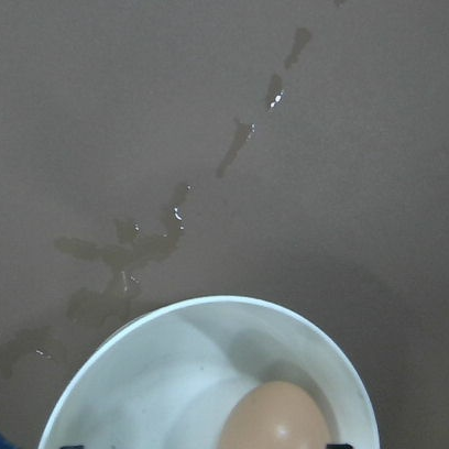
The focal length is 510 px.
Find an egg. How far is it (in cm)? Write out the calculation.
Position in the image: (276, 416)
Endpoints: (230, 414), (321, 414)
Span in pixels = 321 - 230 = 91 px
True span ≈ 3.6 cm
Distance = focal length · true span / span in pixels = 510 · 3.6 / 91 = 20.2 cm
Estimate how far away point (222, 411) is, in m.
0.213
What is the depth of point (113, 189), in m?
0.208
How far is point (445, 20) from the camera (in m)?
0.247
